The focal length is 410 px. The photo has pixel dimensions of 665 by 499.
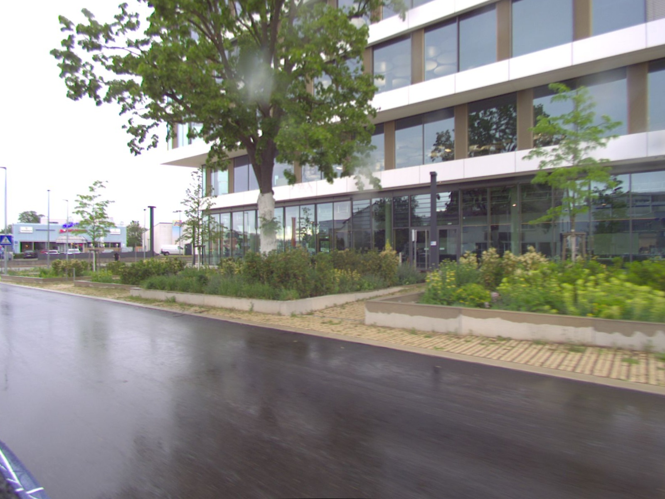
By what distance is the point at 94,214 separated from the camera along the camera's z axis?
28.1 metres

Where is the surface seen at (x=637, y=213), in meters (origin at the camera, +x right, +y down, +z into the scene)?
(14.04, -1.59, 19.19)

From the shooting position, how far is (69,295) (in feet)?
54.9

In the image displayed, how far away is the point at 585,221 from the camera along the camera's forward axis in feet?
67.2

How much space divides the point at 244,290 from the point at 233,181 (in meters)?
27.1

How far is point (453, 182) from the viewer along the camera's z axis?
24.0 metres

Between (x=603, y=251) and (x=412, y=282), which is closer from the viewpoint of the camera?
(x=412, y=282)

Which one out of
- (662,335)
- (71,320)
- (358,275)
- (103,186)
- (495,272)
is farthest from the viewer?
(103,186)

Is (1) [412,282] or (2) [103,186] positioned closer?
(1) [412,282]

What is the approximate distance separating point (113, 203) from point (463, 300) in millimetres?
26367

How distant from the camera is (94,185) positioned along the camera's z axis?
28039 mm

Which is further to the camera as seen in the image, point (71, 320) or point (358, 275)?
point (358, 275)

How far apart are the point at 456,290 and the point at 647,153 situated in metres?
14.2

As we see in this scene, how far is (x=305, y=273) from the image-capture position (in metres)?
10.9

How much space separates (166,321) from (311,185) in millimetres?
18818

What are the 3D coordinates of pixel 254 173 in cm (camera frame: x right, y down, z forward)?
(-276, -263, 1469)

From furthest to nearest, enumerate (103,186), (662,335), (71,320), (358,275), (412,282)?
(103,186) → (412,282) → (358,275) → (71,320) → (662,335)

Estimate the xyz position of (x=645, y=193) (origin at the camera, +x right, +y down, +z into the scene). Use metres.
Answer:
(14.28, -2.47, 19.02)

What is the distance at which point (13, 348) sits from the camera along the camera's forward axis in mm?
31010

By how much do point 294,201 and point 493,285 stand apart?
71.0 feet

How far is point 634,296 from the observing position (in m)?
6.69

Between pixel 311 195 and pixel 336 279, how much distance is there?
1821 centimetres

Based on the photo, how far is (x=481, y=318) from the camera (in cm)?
708
